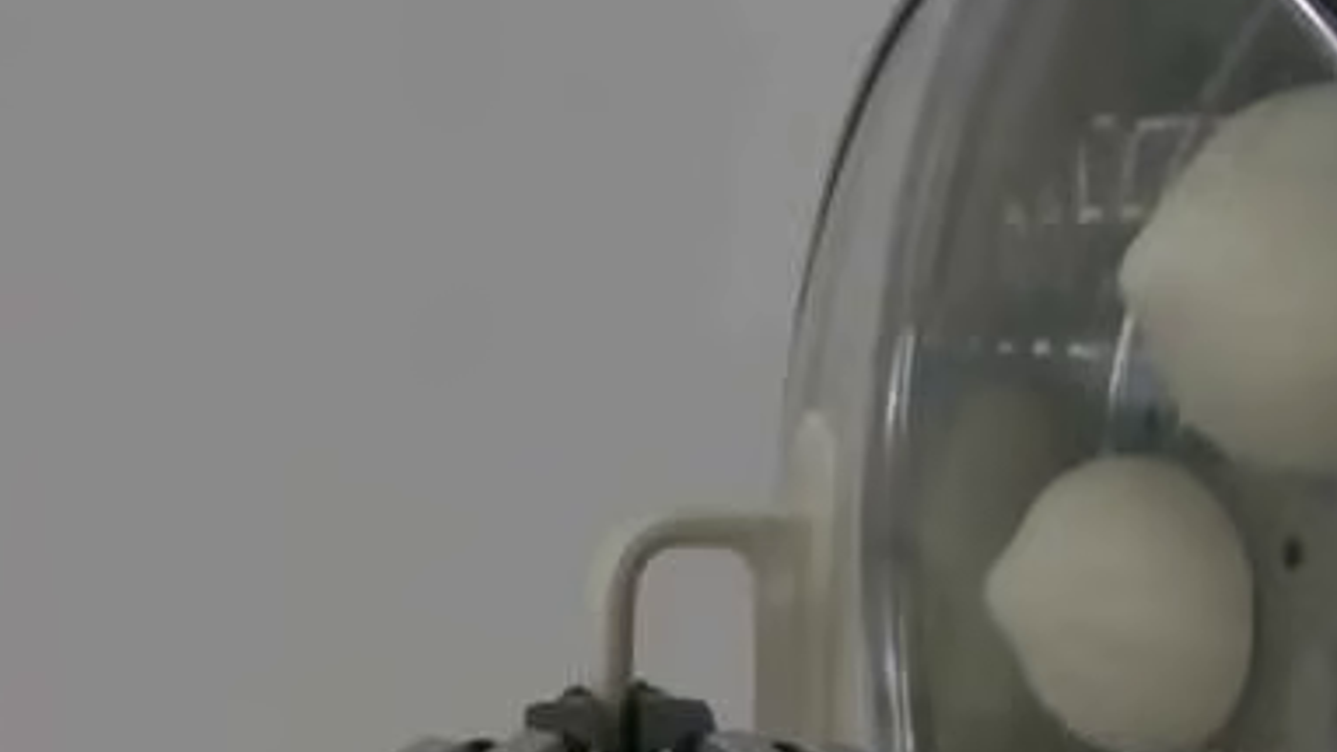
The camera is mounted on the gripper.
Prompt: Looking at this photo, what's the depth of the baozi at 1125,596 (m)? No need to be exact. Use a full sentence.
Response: The z-distance from the camera to the baozi at 1125,596 is 0.27 m.

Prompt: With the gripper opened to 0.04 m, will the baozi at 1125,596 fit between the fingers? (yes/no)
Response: no

